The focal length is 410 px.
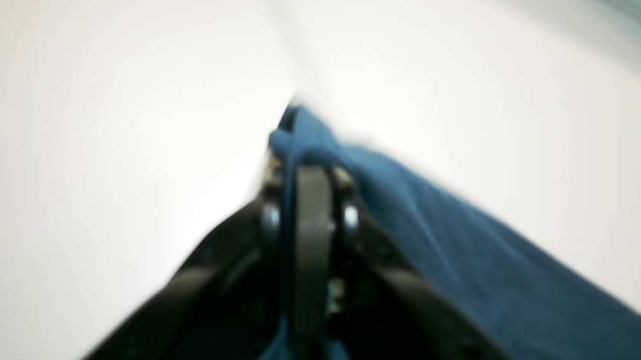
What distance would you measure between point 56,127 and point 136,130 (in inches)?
1.76

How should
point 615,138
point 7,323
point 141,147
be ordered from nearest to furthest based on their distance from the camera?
point 7,323
point 141,147
point 615,138

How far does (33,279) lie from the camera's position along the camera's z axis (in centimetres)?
19.2

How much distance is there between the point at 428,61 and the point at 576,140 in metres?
0.121

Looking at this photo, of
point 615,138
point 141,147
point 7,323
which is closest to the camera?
point 7,323

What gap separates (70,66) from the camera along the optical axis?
0.839 ft

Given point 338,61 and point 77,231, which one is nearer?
point 77,231

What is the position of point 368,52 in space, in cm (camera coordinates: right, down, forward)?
(3.5, -9.3, 31.2)

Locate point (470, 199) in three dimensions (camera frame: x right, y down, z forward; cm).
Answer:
(9.5, 1.3, 26.4)

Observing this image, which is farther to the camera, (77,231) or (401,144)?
(401,144)

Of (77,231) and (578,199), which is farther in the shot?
(578,199)

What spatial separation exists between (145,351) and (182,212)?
174mm

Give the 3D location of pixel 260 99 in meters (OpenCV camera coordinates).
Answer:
(-0.040, -0.052, 0.272)

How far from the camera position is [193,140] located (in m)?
0.248

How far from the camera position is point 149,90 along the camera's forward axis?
0.259 meters

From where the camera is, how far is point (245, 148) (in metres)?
0.252

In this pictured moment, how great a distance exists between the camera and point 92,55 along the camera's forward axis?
0.863ft

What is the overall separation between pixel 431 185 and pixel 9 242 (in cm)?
24.0

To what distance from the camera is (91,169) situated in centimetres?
22.5

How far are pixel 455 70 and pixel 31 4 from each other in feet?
0.985

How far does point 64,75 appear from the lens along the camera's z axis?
0.252m

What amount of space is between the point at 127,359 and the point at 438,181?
0.773 ft

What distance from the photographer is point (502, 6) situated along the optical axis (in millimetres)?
368
